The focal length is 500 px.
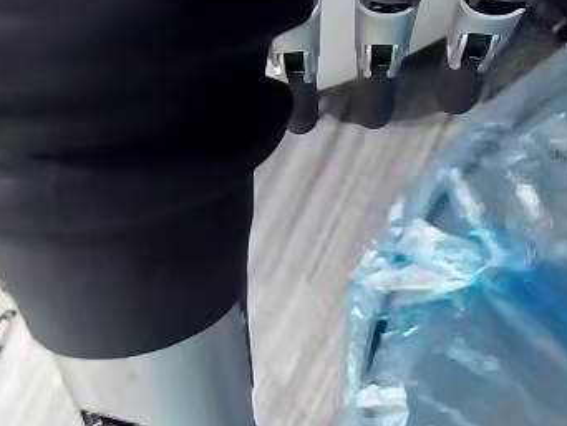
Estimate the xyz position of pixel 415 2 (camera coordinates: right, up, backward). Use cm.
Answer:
(3.7, 5.9, -14.0)

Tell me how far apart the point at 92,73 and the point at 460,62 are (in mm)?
127

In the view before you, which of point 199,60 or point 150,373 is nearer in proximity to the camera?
point 199,60

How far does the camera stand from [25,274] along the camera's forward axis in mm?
64

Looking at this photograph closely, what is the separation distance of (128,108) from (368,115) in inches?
5.46

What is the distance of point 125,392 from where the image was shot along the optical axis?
0.08 meters

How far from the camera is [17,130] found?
5.2cm

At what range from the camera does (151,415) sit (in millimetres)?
81

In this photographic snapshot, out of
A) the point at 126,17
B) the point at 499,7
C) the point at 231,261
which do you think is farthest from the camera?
the point at 499,7

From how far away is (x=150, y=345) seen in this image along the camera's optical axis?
74 mm

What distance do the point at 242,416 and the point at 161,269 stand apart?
40 mm

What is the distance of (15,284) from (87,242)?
0.01 m

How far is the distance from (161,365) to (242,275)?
1.8cm

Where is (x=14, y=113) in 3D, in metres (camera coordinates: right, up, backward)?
(-0.027, 0.010, -0.051)

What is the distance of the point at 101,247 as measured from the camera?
2.44 inches

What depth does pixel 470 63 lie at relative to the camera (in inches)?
5.84

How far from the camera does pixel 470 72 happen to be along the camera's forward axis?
0.493 feet

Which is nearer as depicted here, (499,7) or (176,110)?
(176,110)

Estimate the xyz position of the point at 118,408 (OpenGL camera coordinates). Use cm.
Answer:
(-2.6, -3.1, -8.0)

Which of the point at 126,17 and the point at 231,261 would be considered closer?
the point at 126,17

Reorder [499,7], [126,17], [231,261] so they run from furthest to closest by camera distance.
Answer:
[499,7]
[231,261]
[126,17]

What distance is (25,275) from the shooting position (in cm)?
6.4

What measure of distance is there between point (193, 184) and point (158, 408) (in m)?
0.04
